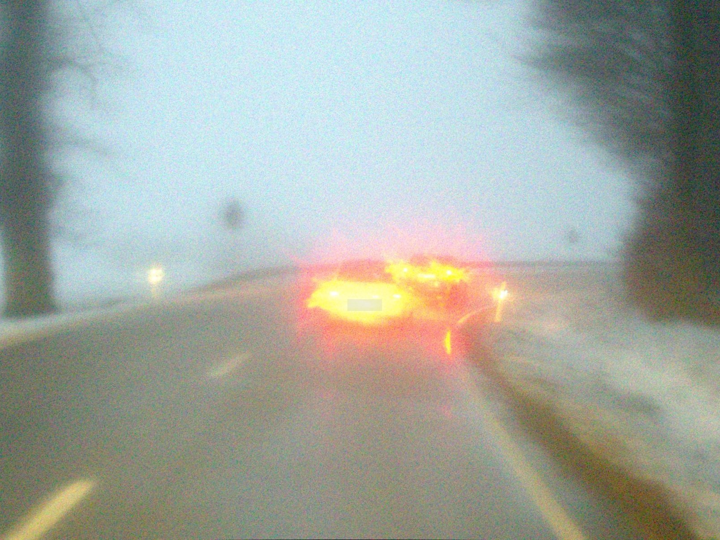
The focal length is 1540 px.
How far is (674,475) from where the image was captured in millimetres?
11115

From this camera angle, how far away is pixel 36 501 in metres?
9.15

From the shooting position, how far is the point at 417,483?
1041 cm

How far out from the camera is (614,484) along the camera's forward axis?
1061cm

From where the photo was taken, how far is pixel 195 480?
33.8 feet

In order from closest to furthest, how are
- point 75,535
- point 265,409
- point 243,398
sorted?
point 75,535 → point 265,409 → point 243,398

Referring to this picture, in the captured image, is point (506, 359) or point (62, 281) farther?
point (62, 281)

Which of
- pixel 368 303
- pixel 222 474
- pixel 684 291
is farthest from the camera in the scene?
pixel 684 291

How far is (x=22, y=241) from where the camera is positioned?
121 ft

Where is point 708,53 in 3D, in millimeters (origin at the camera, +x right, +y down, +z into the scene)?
(6991, -4311, 31033)

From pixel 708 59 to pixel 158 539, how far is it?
24894mm

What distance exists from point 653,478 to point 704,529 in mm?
1782

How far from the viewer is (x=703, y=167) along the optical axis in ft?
102

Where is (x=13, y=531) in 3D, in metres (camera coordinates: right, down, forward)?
(-1.85, 1.39, 8.24)

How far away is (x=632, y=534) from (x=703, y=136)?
23421 millimetres

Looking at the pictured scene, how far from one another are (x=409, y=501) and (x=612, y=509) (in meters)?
1.39

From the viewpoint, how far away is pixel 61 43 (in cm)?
3769

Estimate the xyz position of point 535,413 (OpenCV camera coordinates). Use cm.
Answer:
(176, 143, 1546)

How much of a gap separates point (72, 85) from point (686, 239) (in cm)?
1563

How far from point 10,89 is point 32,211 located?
3.03 meters

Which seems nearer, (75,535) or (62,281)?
(75,535)

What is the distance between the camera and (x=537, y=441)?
13314mm

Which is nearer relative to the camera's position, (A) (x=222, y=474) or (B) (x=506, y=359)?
(A) (x=222, y=474)
